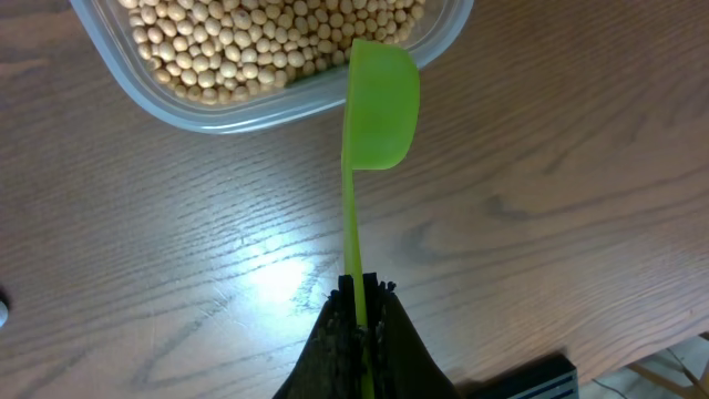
As far as I can tell, the spot at (324, 108) is 165 millimetres from the camera.
The estimated depth of the spot at (229, 217) from the camera is 247 millimetres.
From the viewpoint of this photo, the spot at (541, 137) is 271 millimetres away.
Between the spot at (62, 71) and the spot at (340, 258), the one that lies farther from the camera is the spot at (340, 258).
The 3D distance between the spot at (229, 217) and the spot at (541, 137) comes to 236 millimetres.
Measured from the camera, the spot at (91, 365) is 264 millimetres away.
